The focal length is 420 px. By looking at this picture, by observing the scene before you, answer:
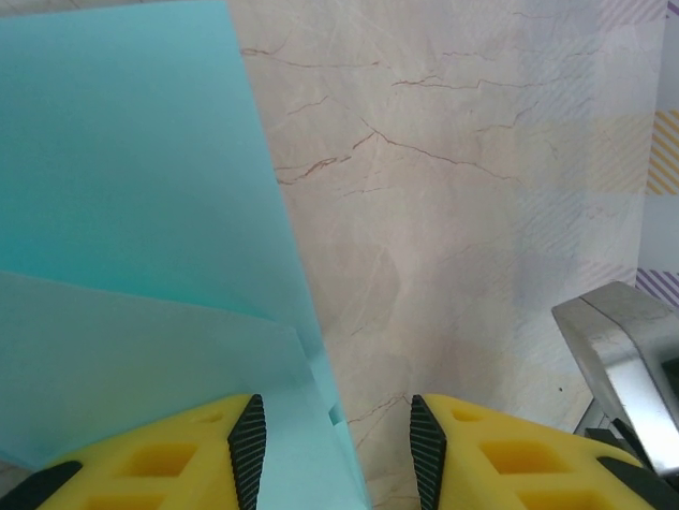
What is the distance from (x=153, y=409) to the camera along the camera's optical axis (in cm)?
8.0

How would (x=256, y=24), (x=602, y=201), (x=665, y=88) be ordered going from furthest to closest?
1. (x=665, y=88)
2. (x=602, y=201)
3. (x=256, y=24)

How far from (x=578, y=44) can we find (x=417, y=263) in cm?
17.1

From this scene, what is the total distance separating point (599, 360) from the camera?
0.108m

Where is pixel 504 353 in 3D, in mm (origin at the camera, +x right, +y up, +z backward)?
(80, -48, -204)

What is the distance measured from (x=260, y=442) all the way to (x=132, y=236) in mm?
49

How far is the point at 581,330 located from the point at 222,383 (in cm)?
9.6

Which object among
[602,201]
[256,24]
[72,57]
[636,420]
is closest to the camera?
[72,57]

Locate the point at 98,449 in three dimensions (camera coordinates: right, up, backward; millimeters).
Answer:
(-38, -31, -65)

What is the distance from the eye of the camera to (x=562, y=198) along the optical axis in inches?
9.20

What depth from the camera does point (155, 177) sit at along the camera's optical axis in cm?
7.4

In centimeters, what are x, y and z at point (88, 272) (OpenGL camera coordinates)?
(-4.1, -0.3, -6.8)

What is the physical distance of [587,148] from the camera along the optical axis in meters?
0.254

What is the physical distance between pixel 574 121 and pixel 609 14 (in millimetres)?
78

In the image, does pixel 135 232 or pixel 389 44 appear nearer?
pixel 135 232

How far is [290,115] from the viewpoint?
0.306 ft

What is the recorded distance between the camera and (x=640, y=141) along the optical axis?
0.362m

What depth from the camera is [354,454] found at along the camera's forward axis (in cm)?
12.8

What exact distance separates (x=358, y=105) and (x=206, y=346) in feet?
0.227

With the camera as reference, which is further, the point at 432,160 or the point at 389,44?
the point at 432,160

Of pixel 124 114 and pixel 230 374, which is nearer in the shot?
pixel 124 114

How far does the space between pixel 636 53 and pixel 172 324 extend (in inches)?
14.72

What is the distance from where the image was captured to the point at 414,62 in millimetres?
123
